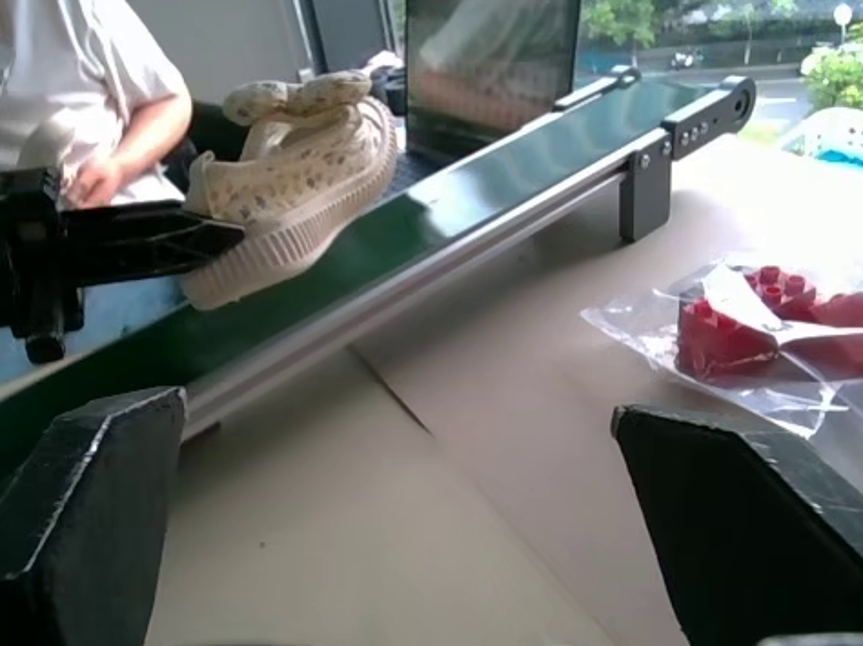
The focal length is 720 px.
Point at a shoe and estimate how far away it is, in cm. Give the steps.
Pixel: (319, 153)
Endpoints: (190, 191), (385, 191)
Apparent span = 385 - 190 = 195 px
Actual span ≈ 8.6 cm
Depth = focal length · actual span / apparent span = 720 · 8.6 / 195 = 31.8 cm
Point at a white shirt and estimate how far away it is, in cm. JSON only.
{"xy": [90, 62], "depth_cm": 91.0}
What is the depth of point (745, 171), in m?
0.466
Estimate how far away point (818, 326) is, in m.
0.296
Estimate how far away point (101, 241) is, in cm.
29.2
